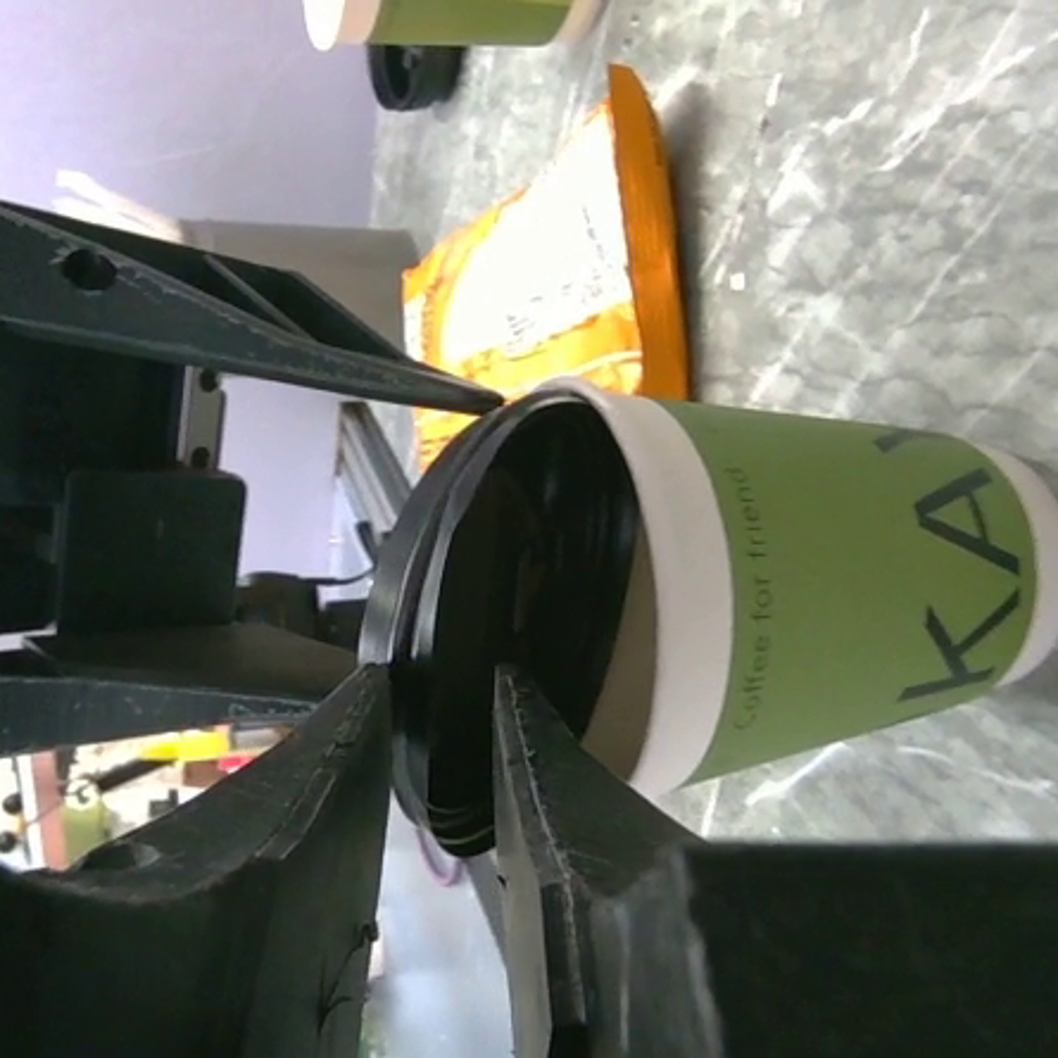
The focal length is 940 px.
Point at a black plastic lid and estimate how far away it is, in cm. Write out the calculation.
Pixel: (509, 548)
Opposite edges: (438, 838), (549, 392)
Size in the image = sqrt((549 - 438)^2 + (838 - 392)^2) = 460 px
Real size: about 7.8 cm
Depth = focal length * real size / size in the image = 940 * 7.8 / 460 = 15.9 cm
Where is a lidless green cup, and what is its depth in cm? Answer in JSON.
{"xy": [842, 581], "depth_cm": 15.9}
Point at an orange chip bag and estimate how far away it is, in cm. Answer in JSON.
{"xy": [562, 284], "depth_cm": 36.6}
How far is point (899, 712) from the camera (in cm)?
18.1
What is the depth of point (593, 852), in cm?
7.5
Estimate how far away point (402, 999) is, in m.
0.81
